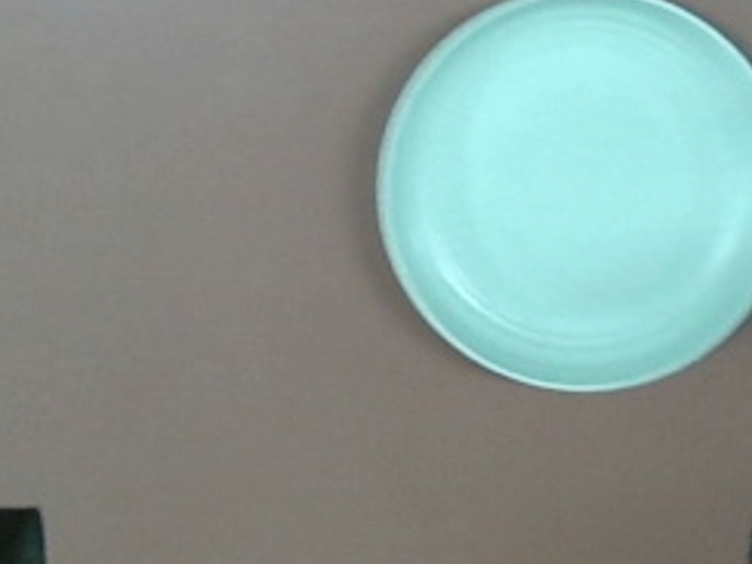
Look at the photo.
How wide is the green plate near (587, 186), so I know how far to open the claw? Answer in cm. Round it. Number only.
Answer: 20
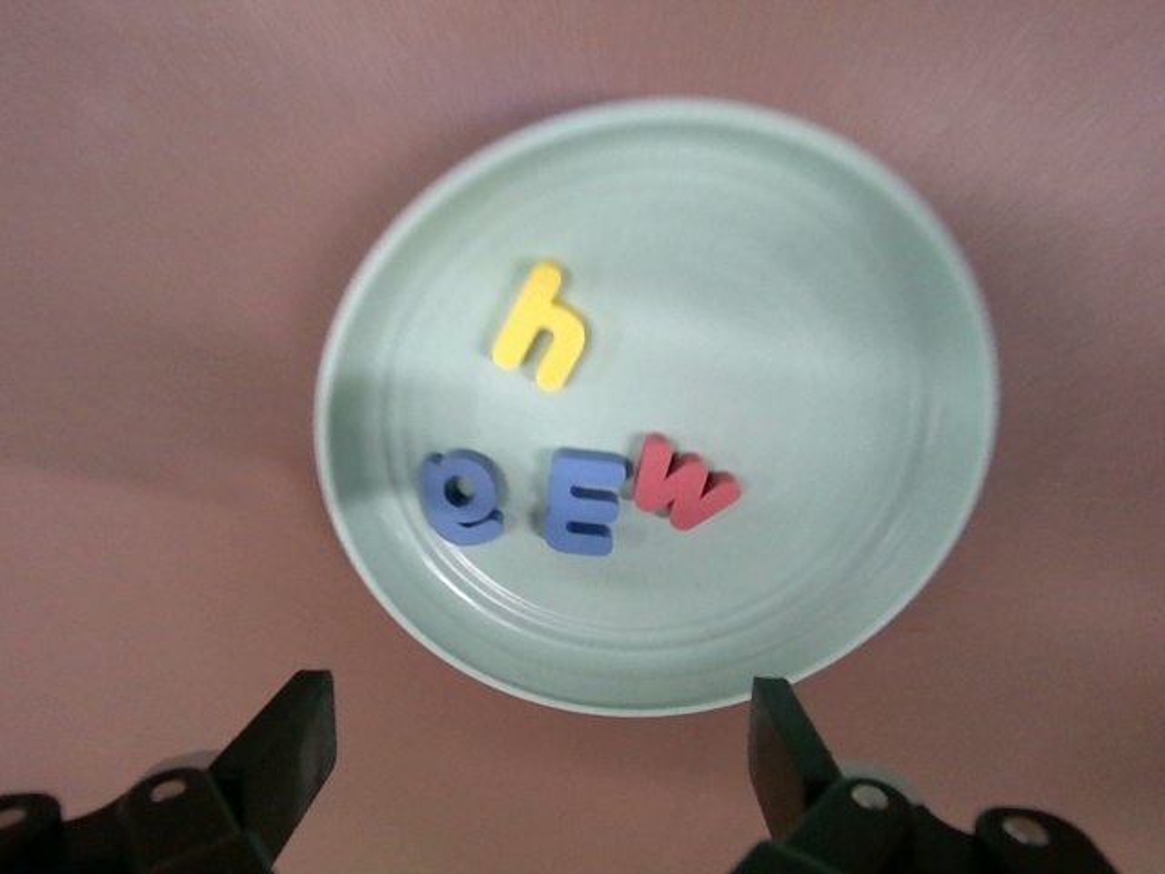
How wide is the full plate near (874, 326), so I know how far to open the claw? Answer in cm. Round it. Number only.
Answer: 19
